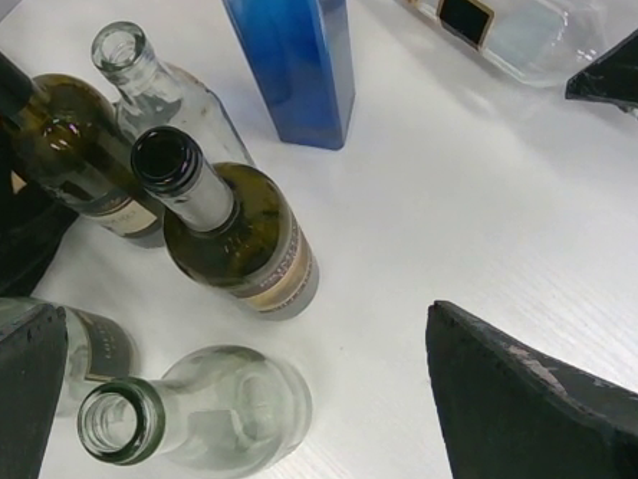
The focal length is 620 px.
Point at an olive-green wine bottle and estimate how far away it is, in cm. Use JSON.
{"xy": [61, 140], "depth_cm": 37.1}
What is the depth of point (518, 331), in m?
0.48
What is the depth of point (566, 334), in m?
0.47
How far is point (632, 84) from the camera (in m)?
0.40
